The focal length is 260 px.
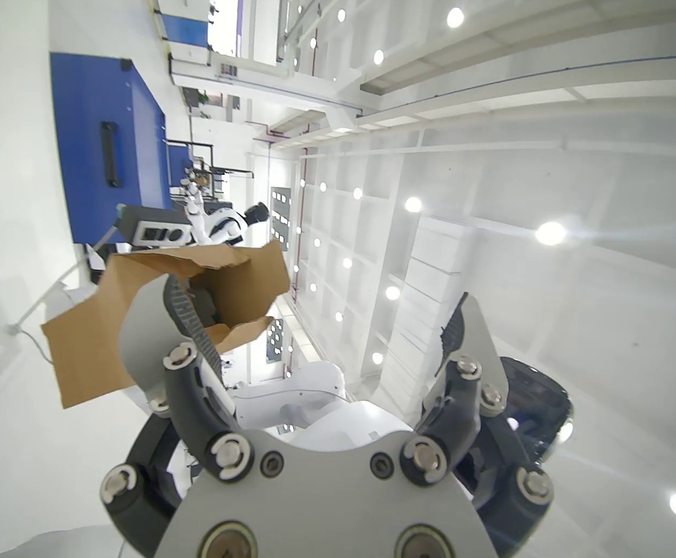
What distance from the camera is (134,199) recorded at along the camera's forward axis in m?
0.58

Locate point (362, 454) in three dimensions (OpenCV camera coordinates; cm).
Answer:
(0.6, 4.2, 6.0)

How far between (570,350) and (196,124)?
28.473 ft

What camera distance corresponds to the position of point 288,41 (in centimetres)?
542.3

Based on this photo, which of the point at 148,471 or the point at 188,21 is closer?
the point at 148,471

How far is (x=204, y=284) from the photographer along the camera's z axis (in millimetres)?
211

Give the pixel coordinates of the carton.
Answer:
(91,340)

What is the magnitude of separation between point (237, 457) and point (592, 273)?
4036 millimetres

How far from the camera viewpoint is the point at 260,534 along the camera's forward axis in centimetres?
4.6

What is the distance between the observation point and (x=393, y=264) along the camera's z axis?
5.98 metres

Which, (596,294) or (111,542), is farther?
(596,294)

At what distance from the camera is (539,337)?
3393 mm

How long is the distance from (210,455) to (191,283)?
0.18 meters

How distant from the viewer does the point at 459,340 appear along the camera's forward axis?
97 mm

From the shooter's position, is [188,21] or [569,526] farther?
[188,21]

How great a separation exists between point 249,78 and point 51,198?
6.41 metres

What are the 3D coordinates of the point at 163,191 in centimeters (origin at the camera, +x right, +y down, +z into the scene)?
(-68.4, -34.2, 96.8)

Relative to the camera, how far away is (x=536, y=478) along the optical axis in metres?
0.06
